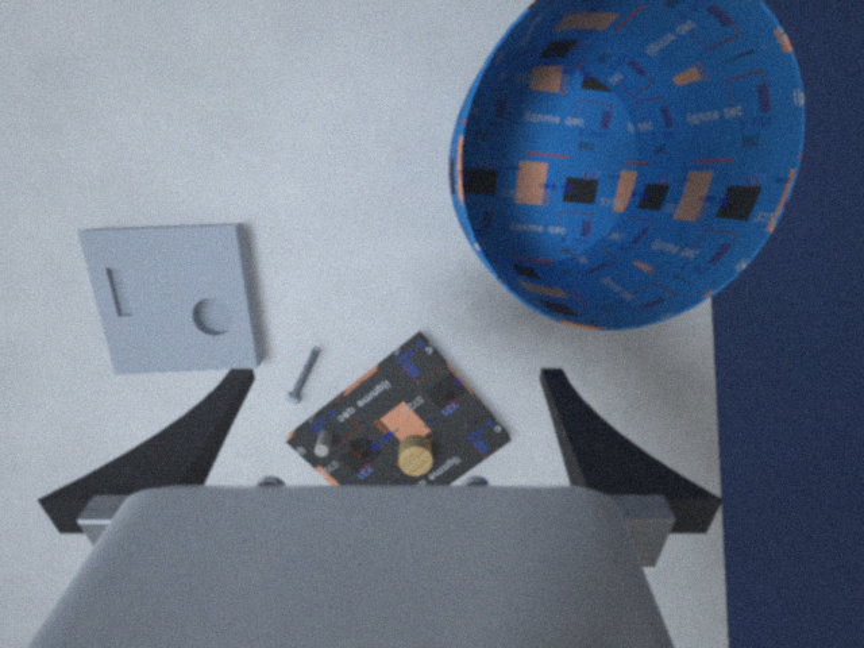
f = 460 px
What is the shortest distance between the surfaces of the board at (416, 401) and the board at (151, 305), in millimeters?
51
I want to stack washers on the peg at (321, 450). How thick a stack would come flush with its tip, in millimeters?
17
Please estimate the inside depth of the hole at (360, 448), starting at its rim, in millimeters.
7
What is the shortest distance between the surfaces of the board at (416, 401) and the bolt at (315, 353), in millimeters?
13
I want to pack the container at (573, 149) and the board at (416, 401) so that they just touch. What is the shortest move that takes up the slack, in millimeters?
67
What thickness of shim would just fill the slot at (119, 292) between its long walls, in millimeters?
9
